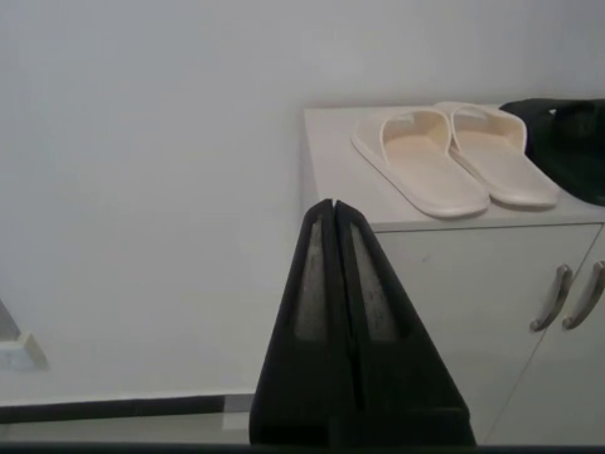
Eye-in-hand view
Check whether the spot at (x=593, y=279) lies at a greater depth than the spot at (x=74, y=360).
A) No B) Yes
A
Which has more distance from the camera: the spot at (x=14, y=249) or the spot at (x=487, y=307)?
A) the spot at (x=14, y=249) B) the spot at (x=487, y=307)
A
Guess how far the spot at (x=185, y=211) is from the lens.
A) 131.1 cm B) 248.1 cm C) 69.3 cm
C
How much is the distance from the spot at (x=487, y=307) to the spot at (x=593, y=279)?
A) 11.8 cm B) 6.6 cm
A
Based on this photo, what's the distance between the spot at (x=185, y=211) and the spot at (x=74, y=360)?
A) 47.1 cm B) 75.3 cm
A
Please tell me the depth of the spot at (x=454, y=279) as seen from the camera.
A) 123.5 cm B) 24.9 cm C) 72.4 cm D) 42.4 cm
D
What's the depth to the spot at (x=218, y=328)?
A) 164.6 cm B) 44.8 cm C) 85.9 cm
C
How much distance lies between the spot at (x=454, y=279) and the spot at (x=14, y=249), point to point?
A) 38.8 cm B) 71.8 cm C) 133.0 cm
B
